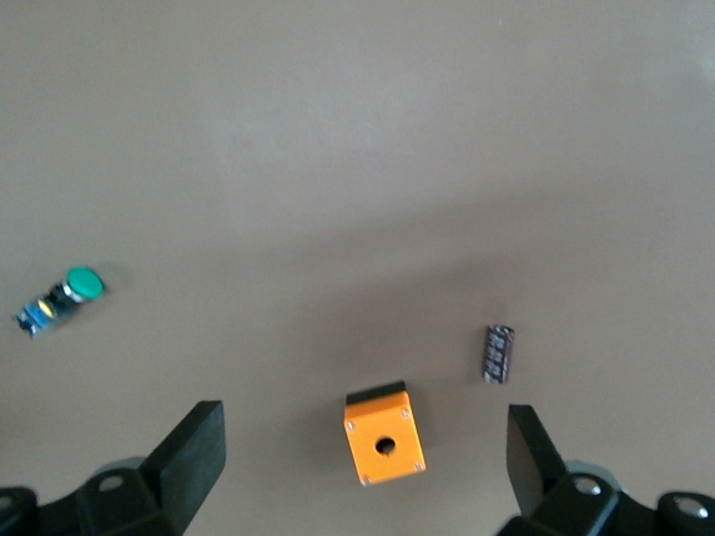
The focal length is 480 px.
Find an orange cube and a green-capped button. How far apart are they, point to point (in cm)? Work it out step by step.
Orange cube: pixel (383, 436), depth: about 50.8 cm
Green-capped button: pixel (63, 294), depth: about 49.1 cm
Difference across the image: about 36.2 cm
Depth difference = 50.8 - 49.1 = 1.7 cm
Total distance = sqrt(difference across the image^2 + depth difference^2) = sqrt(36.2^2 + 1.7^2) = 36.2 cm
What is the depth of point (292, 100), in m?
0.508
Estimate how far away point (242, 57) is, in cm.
49.7
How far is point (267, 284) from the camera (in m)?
0.537
